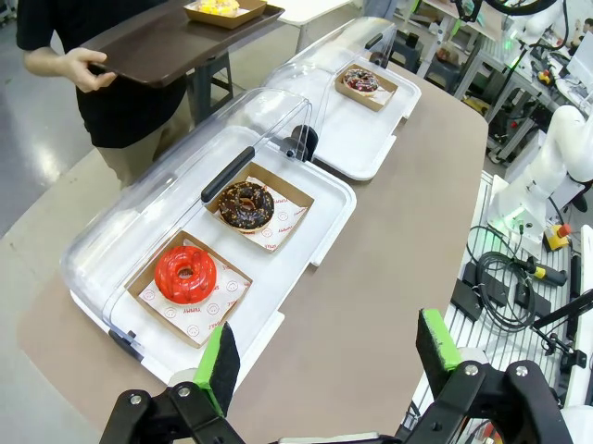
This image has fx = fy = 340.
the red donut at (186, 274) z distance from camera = 47.7 cm
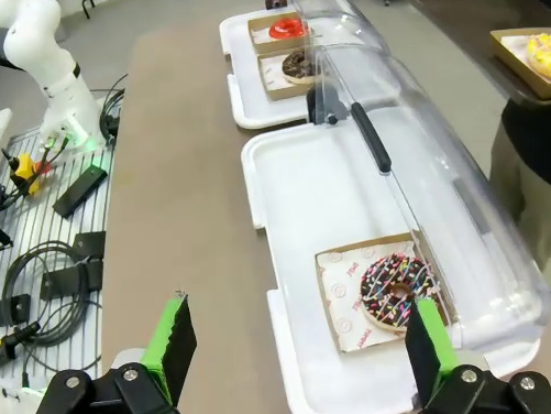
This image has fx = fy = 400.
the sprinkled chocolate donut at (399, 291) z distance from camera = 43.6 cm
